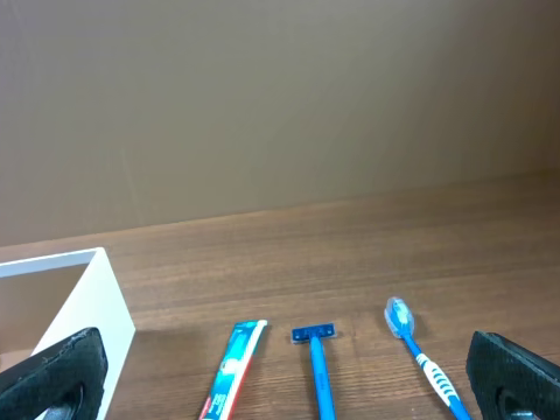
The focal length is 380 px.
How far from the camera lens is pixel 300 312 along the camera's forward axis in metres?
0.391

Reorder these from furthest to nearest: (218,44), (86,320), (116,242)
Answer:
1. (116,242)
2. (218,44)
3. (86,320)

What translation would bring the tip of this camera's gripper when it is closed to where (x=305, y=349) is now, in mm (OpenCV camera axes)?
(19, 92, 249)

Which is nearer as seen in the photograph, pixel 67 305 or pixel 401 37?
pixel 67 305

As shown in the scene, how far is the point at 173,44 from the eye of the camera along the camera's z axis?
511 millimetres

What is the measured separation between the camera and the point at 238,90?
54.2 centimetres

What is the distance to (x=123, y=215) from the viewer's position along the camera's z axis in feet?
2.051

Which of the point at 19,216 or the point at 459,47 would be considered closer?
the point at 459,47

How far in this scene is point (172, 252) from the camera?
21.43 inches

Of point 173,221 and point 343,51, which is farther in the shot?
point 173,221

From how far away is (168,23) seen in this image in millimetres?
498

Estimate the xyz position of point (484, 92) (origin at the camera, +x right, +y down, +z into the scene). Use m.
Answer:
(0.310, -0.178, 0.556)

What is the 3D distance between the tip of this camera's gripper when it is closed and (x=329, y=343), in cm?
27.1

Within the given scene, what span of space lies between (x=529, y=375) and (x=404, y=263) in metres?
0.387

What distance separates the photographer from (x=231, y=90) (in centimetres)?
54.2

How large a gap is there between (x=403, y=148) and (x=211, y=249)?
333mm

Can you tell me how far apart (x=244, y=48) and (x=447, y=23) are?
0.928 ft

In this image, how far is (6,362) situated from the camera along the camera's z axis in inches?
15.06

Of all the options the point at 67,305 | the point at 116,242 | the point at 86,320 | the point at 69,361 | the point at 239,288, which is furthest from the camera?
the point at 116,242

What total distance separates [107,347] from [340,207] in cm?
38.9

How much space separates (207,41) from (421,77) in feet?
1.013

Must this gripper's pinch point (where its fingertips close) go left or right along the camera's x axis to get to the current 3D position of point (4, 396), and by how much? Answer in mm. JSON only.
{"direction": "left", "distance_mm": 49}

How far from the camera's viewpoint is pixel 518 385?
0.075 m

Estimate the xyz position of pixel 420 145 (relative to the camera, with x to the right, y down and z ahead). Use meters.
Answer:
(0.224, -0.103, 0.591)

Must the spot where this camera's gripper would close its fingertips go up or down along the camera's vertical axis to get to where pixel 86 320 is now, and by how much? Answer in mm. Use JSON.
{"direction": "down", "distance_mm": 54}

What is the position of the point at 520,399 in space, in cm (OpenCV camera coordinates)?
(4.9, 3.9, 7.4)

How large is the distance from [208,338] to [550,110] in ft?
1.982
